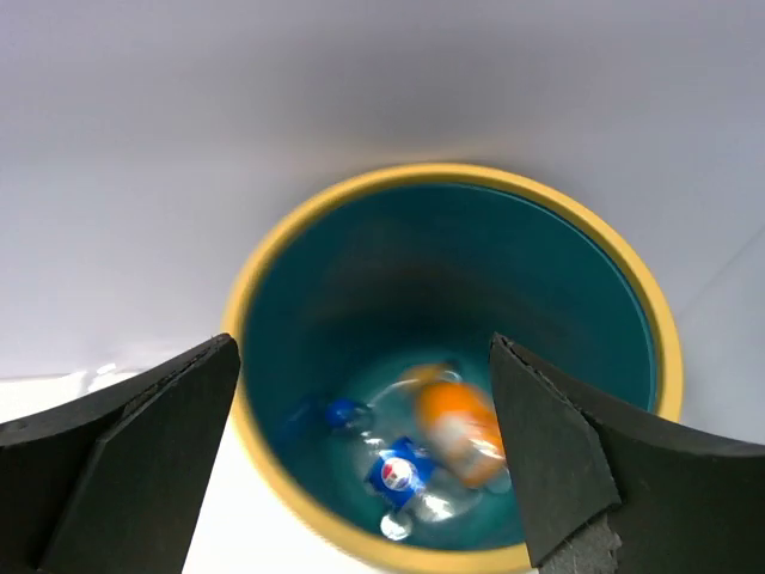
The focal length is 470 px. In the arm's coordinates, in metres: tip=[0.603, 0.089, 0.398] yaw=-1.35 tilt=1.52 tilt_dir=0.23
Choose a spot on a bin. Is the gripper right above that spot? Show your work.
Bin: pixel (445, 175)
Spot straight below the gripper: (398, 533)
Offset right in the picture ≈ 0.041 m
Offset up in the picture ≈ 0.168 m
Picture right, in the arm's axes = (cos(yaw), sin(yaw)) = (cos(-1.35), sin(-1.35)) = (0.219, -0.976)
Picture up, in the arm's axes = (-sin(yaw), cos(yaw)) = (0.976, 0.219)
Move = offset right × picture right + offset up × picture up = 0.041 × (0.219, -0.976) + 0.168 × (0.976, 0.219) = (0.173, -0.003) m
Target = tip + move = (0.603, 0.089) + (0.173, -0.003) = (0.776, 0.086) m
Distance to move = √(0.173² + (-0.003)²) = 0.173 m
Lined up (within 0.02 m)? 0.173 ≥ 0.02, so no
